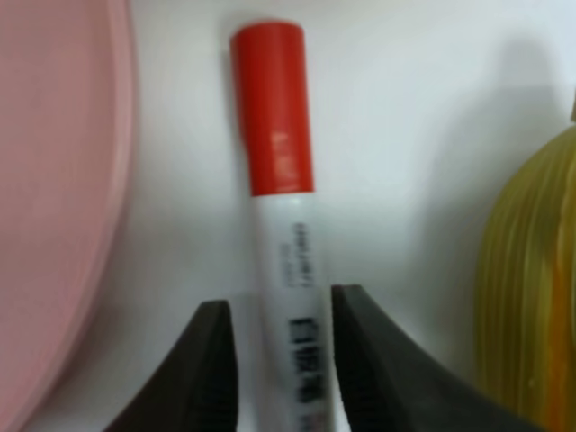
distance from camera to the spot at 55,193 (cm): 14
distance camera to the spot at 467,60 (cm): 13
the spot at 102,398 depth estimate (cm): 13
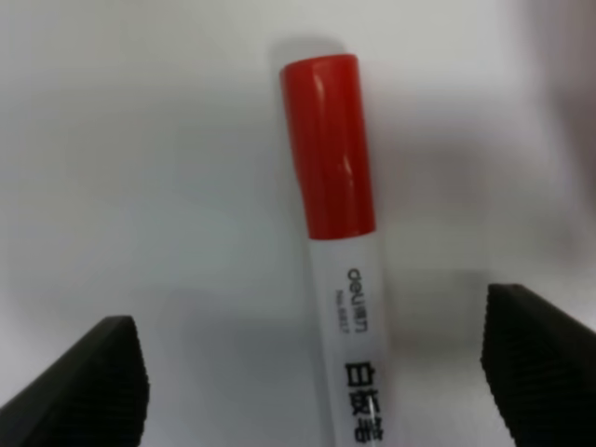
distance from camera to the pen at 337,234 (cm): 12
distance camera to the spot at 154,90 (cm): 14
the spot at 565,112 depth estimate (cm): 11
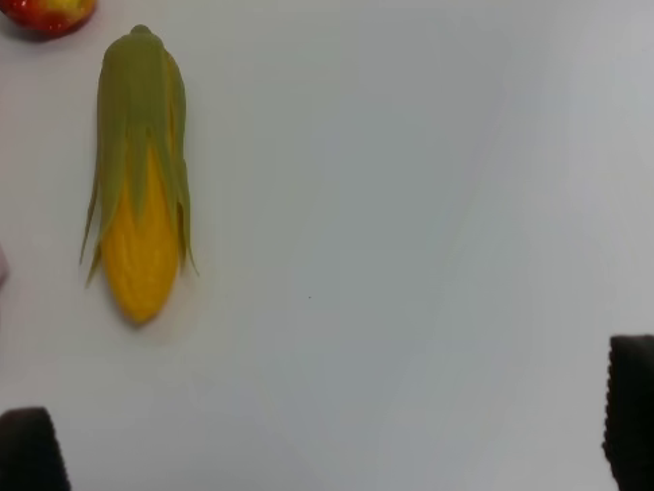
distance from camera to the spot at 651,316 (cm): 34
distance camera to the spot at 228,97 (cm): 46
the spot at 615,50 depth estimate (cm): 44
